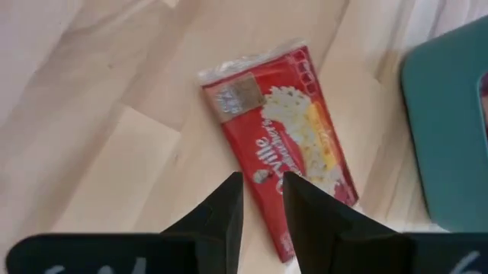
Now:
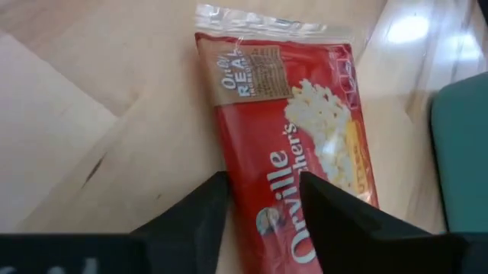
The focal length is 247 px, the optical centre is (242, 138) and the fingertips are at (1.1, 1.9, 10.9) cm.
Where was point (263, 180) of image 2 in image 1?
[255, 155]
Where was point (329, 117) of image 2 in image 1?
[293, 107]
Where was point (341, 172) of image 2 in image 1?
[306, 138]
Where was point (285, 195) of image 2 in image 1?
[270, 161]
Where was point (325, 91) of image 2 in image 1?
[289, 89]
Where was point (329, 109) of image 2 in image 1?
[292, 102]
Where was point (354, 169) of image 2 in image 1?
[317, 134]
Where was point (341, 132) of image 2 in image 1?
[303, 114]
